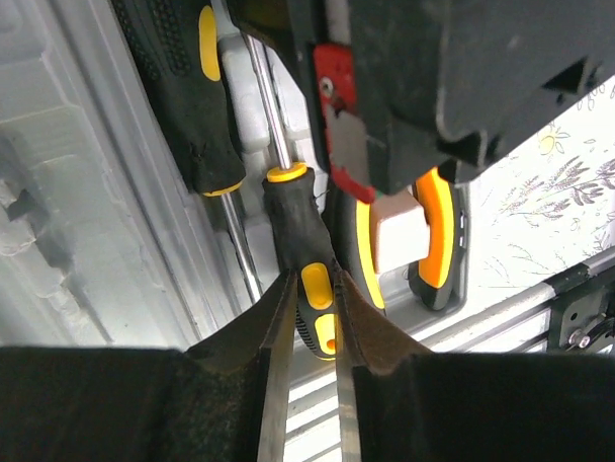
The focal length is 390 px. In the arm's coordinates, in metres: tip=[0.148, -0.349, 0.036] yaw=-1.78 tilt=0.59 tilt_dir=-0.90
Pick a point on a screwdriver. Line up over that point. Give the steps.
Screwdriver: at (301, 236)
Where the gripper would land: (310, 280)
Error right in the picture ≈ -0.004 m
Error up in the picture ≈ 0.020 m
Picture right, in the arm's axes = (cos(yaw), sin(yaw)) = (cos(-1.78), sin(-1.78)) = (-0.208, -0.978)
Picture up, in the arm's axes = (-sin(yaw), cos(yaw)) = (0.978, -0.208)
Move = error right · picture right + error up · picture up = -0.004 · (-0.208, -0.978) + 0.020 · (0.978, -0.208) = (0.020, 0.000) m
Target = tip + move = (0.148, -0.349) + (0.020, 0.000) = (0.168, -0.349) m
Distance to move = √(0.020² + 0.000²) = 0.02000 m
Lined up to begin with (within 0.02 m)? 0.02000 ≥ 0.02, so no
